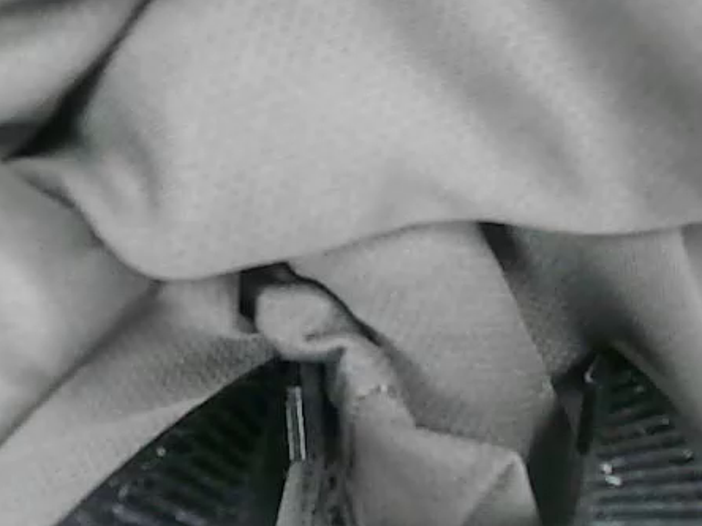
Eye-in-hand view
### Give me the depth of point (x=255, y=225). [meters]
0.126

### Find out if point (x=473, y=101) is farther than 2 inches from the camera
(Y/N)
Y

